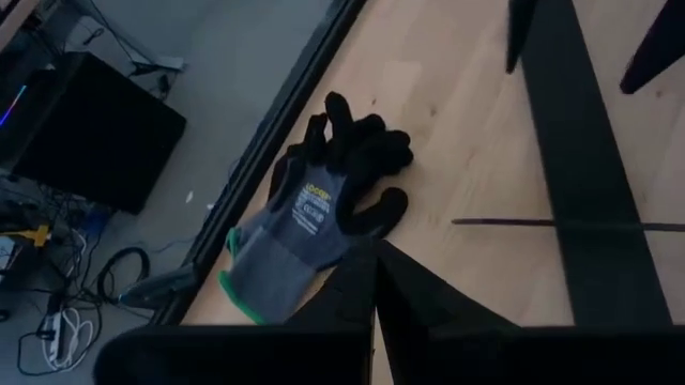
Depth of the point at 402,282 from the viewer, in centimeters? 7.6 cm
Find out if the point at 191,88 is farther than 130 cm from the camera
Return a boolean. true
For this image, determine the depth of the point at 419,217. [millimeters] 312 mm
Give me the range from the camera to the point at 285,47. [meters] 1.930 m
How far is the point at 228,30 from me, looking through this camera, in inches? 89.1 in
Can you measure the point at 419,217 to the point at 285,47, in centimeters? 187.1 cm
